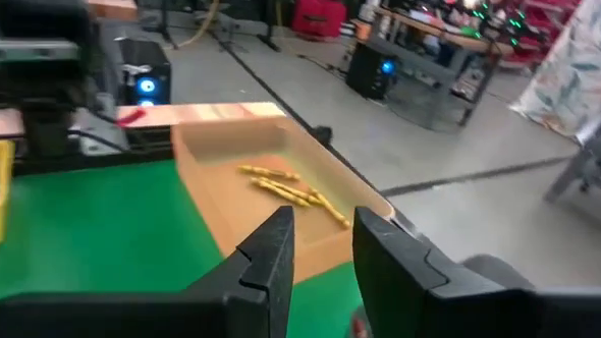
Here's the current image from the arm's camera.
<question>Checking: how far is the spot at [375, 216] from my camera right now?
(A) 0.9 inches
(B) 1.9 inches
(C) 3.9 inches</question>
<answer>C</answer>
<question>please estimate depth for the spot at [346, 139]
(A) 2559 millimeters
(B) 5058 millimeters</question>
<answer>A</answer>
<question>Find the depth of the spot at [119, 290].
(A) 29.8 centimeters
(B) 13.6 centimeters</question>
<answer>A</answer>
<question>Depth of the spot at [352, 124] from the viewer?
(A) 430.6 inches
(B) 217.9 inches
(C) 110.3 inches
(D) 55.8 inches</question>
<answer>C</answer>
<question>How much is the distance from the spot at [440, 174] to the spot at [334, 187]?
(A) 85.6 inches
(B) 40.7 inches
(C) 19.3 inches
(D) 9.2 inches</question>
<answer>A</answer>
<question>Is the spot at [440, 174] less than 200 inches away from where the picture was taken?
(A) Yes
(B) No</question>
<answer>A</answer>
